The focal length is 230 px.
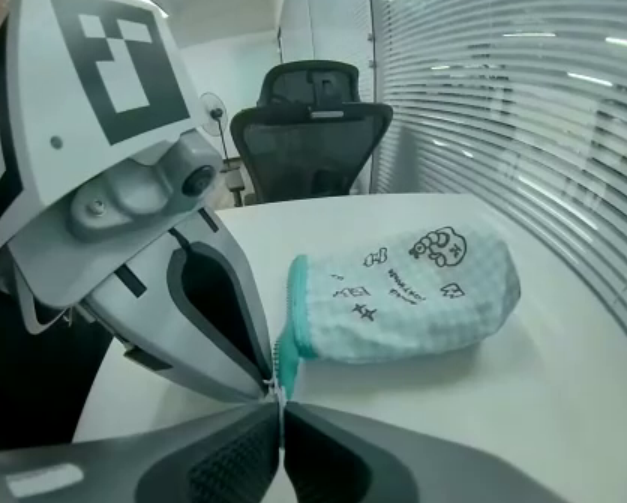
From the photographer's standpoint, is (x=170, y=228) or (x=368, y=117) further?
(x=368, y=117)

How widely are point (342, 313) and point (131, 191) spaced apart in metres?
0.15

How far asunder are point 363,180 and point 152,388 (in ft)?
3.82

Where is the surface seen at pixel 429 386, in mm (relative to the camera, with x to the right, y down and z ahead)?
(88, 94, 140)

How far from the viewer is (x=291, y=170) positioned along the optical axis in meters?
0.83

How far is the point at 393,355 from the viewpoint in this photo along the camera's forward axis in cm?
14.1

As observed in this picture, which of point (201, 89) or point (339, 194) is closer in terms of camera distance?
point (339, 194)

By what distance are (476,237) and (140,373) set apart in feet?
0.98

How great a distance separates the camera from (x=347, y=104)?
0.64 m

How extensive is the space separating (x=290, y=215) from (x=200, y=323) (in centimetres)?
29.4

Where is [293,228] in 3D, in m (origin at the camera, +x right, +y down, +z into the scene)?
(-0.030, -0.034, 0.339)

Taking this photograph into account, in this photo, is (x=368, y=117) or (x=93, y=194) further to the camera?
(x=368, y=117)

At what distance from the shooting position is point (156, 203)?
93 mm

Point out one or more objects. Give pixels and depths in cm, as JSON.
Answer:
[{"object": "pouch", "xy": [411, 293], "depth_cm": 17.2}]

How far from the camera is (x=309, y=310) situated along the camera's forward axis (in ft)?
0.54

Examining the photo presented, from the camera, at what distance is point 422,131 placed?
668 mm

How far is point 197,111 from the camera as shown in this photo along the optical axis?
105 mm

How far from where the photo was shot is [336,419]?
0.06 m
